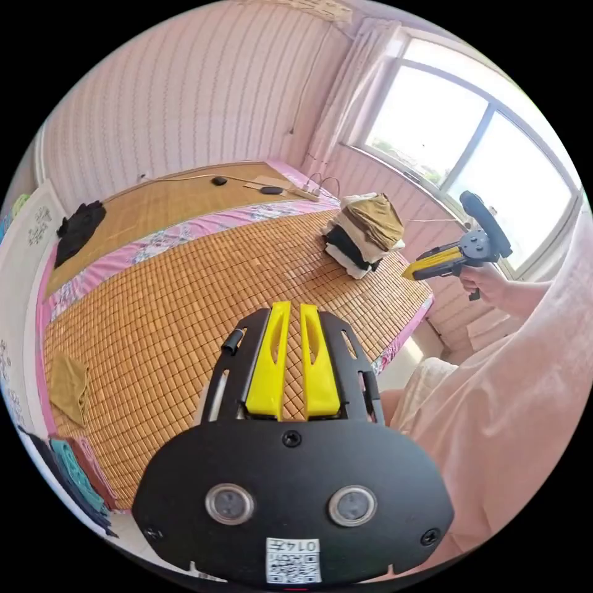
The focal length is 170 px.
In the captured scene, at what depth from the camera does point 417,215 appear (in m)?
1.36

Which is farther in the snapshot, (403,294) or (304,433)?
(403,294)

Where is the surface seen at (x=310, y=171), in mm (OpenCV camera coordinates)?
(150, -1751, 1938)

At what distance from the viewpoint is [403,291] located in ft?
2.94

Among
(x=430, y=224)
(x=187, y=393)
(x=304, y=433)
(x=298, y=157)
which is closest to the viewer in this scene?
(x=304, y=433)

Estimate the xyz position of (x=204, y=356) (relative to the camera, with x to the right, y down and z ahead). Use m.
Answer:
(-0.310, 0.177, 0.506)

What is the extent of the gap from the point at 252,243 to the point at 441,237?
66.27 inches

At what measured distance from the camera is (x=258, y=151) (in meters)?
1.50

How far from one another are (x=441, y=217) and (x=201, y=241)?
1936 millimetres

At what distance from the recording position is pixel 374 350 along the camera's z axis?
65.9cm

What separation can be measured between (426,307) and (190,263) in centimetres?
128.6

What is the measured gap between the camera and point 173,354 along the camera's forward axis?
1.561 feet

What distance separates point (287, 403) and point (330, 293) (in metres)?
0.48

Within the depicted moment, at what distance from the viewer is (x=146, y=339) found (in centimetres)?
46.2

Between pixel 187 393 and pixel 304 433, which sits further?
pixel 187 393

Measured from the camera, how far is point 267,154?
1587 mm

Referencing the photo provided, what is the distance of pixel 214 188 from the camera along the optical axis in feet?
3.53

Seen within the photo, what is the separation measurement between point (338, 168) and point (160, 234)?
2.13 m

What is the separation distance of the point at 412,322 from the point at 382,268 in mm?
359

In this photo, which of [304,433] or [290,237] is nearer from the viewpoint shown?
[304,433]

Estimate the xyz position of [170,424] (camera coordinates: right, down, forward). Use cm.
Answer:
(-38.7, 36.7, 35.7)

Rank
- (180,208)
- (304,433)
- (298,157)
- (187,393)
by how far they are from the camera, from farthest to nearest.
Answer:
1. (298,157)
2. (180,208)
3. (187,393)
4. (304,433)

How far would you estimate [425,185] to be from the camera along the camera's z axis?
4.048 feet
